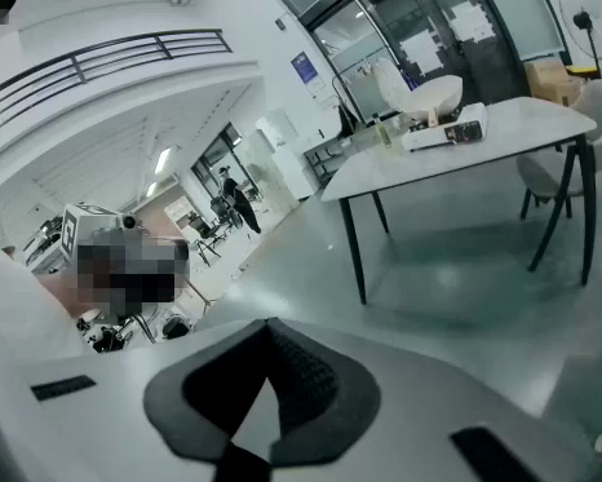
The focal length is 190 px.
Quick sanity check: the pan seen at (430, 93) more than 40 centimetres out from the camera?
Yes.

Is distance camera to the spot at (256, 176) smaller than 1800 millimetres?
No.

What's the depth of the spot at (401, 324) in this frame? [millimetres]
970 millimetres.

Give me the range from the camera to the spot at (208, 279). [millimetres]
3246 millimetres.

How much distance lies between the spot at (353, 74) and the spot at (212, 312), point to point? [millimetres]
3783 millimetres.

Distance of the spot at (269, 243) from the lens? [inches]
122.4 inches.

